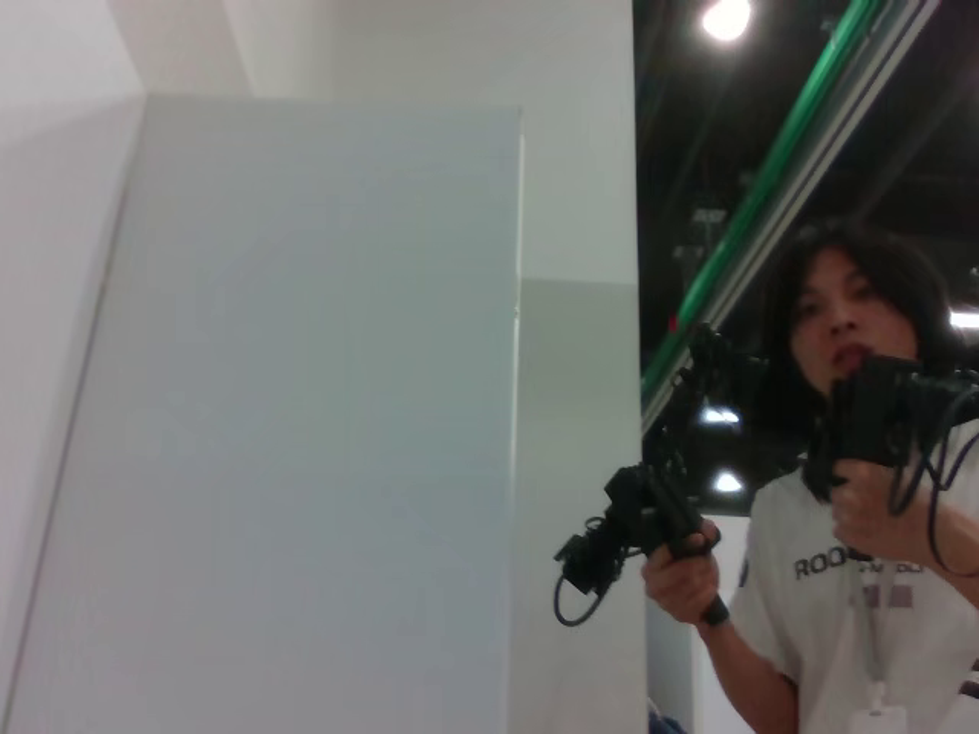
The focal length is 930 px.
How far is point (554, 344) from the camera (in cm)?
214.2
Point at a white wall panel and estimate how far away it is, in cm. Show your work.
Location: (308, 430)
Edges: (74, 415), (513, 430)
Apparent size = sqrt((513 - 74)**2 + (430 - 415)**2) = 439 px
Actual size ~ 38.0 cm
Distance = focal length * actual size / apparent size = 930 * 38.0 / 439 = 80.5 cm
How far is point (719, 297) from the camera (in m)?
4.901
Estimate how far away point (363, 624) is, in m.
0.761
